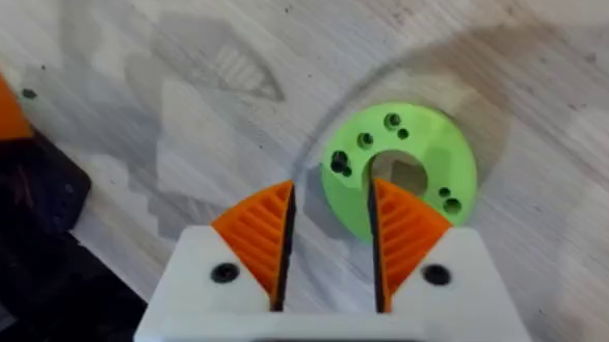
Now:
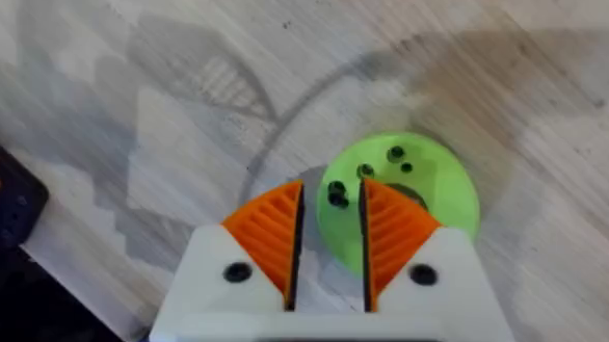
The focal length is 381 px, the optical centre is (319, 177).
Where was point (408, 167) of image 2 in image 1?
[406, 133]
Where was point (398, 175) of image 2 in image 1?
[396, 141]
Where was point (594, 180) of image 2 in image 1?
[593, 135]
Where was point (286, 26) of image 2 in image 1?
[287, 10]
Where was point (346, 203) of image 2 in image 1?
[349, 171]
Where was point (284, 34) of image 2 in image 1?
[287, 19]
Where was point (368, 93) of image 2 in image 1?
[366, 66]
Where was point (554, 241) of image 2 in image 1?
[556, 200]
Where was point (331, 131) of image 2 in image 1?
[334, 106]
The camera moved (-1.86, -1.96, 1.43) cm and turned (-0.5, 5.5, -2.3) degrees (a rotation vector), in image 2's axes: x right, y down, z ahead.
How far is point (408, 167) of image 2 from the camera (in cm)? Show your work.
In image 1: (406, 133)
Lens distortion: small
With the camera's turn undone = (406, 133) rotated by (0.5, -5.5, 2.3) degrees = (370, 133)
Disparity in x = 370 - 408 = -38 px
Pixels from centre = 370 - 319 = 51 px
Depth = (focal length * move right - pixels from centre * move ahead) / disparity = (381 * (-1.86) - 51 * 1.43) / (-38) = (-708.66 - 72.93) / (-38) = -781.59 / (-38) = 20.6 cm
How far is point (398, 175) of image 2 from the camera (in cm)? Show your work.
In image 1: (396, 141)
Lens distortion: small
With the camera's turn undone = (396, 141) rotated by (0.5, -5.5, 2.3) degrees = (360, 141)
Disparity in x = 360 - 398 = -38 px
Pixels from centre = 360 - 319 = 41 px
Depth = (focal length * move right - pixels from centre * move ahead) / disparity = (381 * (-1.86) - 41 * 1.43) / (-38) = (-708.66 - 58.63) / (-38) = -767.29 / (-38) = 20.2 cm
